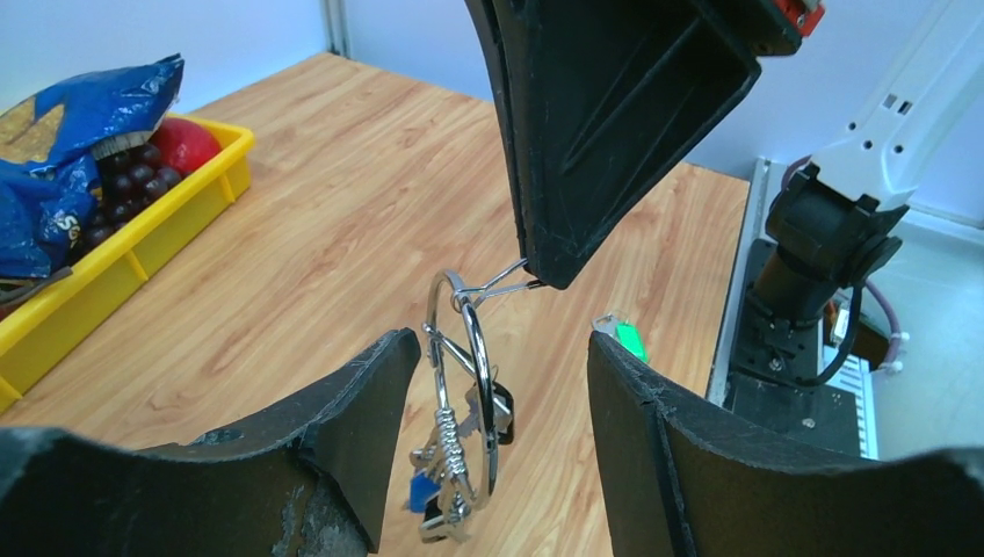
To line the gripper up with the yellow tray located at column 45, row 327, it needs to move 33 cm to the left.
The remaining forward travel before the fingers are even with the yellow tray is 12 cm.
